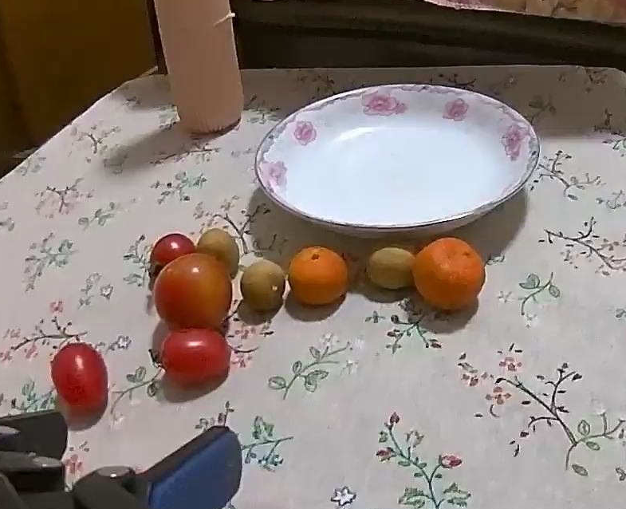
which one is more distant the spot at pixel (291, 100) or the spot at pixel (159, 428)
The spot at pixel (291, 100).
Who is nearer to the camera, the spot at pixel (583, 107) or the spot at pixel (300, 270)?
The spot at pixel (300, 270).
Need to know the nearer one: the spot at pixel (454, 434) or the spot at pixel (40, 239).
The spot at pixel (454, 434).
